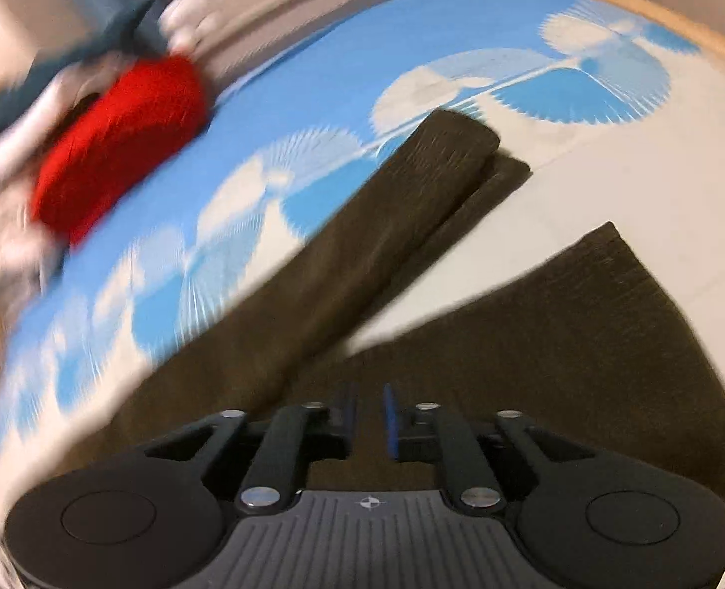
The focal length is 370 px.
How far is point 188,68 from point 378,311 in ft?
3.451

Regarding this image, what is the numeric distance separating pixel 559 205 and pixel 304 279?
24.5cm

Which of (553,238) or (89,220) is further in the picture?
(89,220)

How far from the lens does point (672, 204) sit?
0.222 metres

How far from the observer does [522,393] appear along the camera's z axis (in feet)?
0.709

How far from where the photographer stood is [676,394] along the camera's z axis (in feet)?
0.535

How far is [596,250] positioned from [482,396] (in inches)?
5.39

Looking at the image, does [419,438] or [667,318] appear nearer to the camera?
[419,438]

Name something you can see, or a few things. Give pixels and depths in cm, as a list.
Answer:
- red folded garment (121, 137): 67.8 cm
- bedspread (625, 167): 26.2 cm
- pants (550, 341): 22.4 cm

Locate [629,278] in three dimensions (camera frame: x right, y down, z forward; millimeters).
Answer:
(188, -13, 215)

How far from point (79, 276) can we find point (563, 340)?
3.361 ft

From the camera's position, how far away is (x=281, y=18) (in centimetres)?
98.5

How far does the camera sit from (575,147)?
300 mm

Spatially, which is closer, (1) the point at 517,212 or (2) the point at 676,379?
(2) the point at 676,379

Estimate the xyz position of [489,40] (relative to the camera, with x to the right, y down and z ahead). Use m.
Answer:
(0.200, -0.410, 0.470)

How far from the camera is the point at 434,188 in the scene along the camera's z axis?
13.57 inches

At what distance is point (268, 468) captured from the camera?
6.5 centimetres

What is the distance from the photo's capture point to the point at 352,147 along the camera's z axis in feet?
1.496
